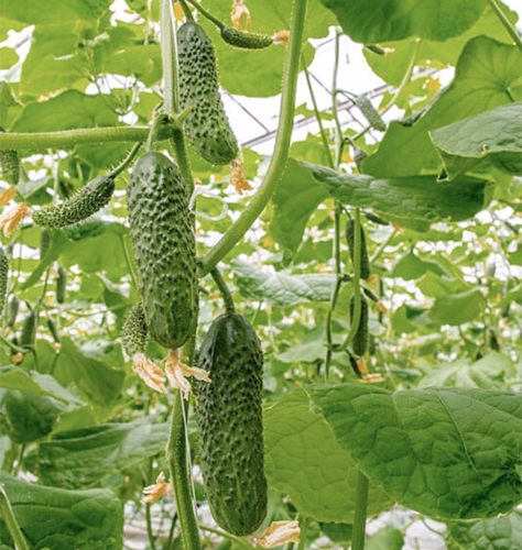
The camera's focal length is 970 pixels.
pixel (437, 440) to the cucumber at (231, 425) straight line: 11.3 cm
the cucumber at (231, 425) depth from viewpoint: 48.2 cm
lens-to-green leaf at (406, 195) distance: 62.8 cm
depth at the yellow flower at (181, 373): 46.4 cm
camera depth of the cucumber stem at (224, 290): 50.9 cm
